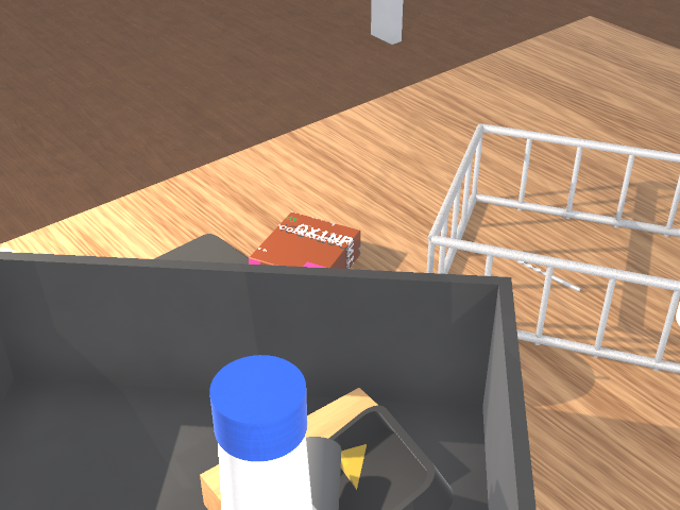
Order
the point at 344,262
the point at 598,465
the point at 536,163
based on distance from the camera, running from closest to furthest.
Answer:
1. the point at 598,465
2. the point at 344,262
3. the point at 536,163

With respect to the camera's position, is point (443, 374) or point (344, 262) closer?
point (443, 374)

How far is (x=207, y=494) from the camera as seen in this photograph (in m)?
0.599

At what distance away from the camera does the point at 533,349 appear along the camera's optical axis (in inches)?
29.23

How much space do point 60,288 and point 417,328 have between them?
0.839ft

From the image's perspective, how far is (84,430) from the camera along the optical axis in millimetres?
668

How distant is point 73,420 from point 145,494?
0.094 metres

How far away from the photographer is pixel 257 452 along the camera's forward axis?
281 mm

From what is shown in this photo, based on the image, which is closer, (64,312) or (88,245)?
(64,312)

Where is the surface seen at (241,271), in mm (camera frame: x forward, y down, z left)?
(629, 11, 68)

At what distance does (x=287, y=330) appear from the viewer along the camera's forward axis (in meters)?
0.658

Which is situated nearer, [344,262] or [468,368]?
[468,368]

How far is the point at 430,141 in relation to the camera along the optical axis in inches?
39.91

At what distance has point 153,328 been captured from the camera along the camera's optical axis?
668 millimetres

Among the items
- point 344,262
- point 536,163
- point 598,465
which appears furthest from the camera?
point 536,163

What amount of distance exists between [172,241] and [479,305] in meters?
0.348

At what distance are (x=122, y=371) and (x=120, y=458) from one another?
75 millimetres

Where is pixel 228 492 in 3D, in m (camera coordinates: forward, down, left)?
(0.299, 0.078, 0.036)

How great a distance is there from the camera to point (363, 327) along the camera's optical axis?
0.650 meters

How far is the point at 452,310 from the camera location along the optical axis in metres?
0.634

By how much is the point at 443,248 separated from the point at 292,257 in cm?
13.0

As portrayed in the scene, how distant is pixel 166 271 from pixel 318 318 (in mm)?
111

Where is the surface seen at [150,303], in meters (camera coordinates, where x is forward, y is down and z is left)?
(0.653, 0.035, 0.135)
